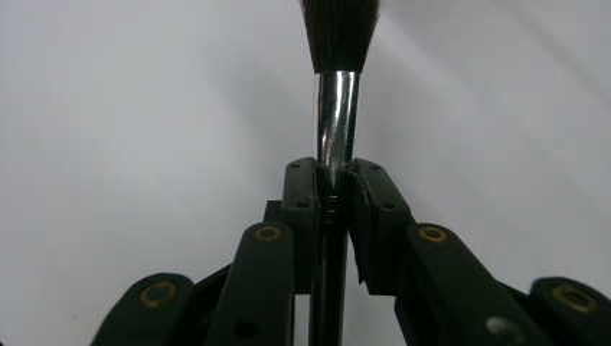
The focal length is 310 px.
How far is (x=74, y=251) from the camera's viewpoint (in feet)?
0.472

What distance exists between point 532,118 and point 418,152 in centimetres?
5.9

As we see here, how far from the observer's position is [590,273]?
0.467ft

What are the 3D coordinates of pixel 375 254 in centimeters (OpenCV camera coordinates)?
(1.6, 1.9, 7.3)

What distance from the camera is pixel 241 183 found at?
147mm

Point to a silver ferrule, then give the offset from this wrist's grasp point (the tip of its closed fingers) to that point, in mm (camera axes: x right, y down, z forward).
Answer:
[336, 120], offset (0, -21, -28)

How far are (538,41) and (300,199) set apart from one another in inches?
6.27

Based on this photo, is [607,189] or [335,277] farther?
[607,189]

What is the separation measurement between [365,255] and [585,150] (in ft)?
0.471

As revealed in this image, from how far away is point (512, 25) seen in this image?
156 millimetres

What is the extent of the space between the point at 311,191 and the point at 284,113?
7.9cm

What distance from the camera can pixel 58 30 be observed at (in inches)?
6.10

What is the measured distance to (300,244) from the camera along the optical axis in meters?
0.072

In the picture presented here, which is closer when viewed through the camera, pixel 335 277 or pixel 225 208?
pixel 335 277

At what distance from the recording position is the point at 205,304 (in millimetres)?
61

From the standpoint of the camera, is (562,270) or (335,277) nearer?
(335,277)

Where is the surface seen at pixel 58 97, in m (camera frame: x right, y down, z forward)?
(-0.120, -0.037, 0.151)

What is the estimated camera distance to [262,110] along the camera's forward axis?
0.151 meters
